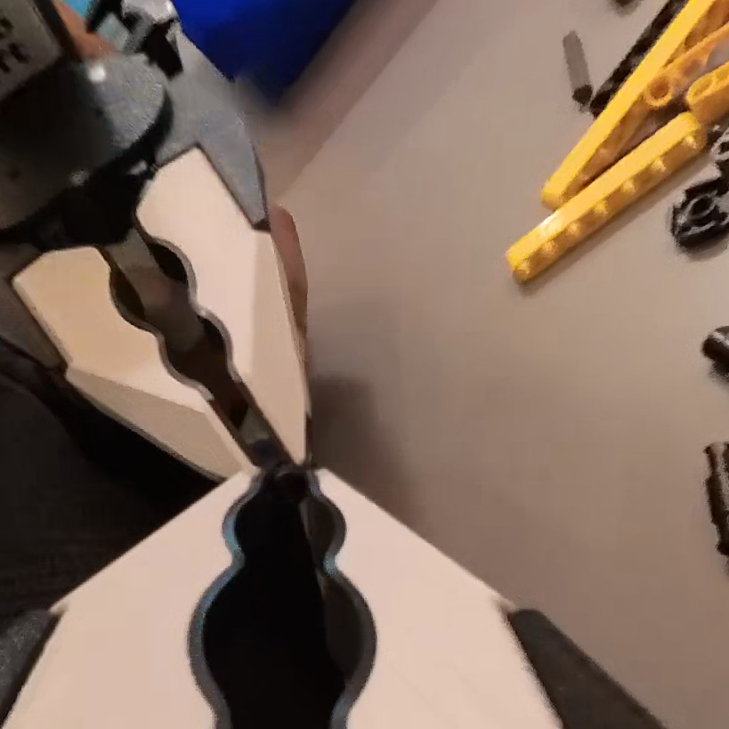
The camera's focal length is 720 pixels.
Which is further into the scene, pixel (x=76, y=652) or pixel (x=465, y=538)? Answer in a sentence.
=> In terms of distance to the camera, between pixel (x=76, y=652) and pixel (x=465, y=538) the larger belongs to pixel (x=465, y=538).
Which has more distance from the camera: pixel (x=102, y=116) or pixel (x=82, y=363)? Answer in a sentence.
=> Between pixel (x=82, y=363) and pixel (x=102, y=116), the greater distance from the camera belongs to pixel (x=102, y=116).
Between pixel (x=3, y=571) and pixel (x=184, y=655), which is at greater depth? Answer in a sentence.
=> Seen from the camera, of pixel (x=3, y=571) and pixel (x=184, y=655) the further one is pixel (x=3, y=571).
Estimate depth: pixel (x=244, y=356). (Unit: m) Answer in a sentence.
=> Measured from the camera, pixel (x=244, y=356) is 0.172 m away.
